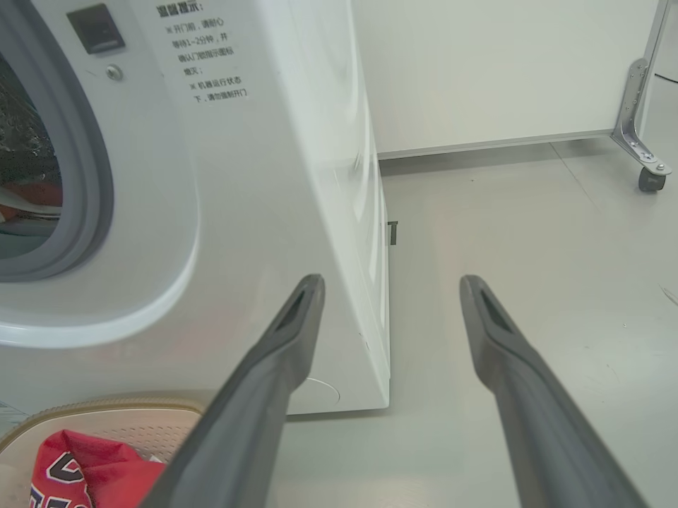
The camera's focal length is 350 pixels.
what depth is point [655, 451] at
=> 32.4 cm.
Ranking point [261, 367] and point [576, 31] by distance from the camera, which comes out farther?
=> Point [576, 31].
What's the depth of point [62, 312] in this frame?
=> 35.1 cm.
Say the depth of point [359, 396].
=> 40.4 cm.
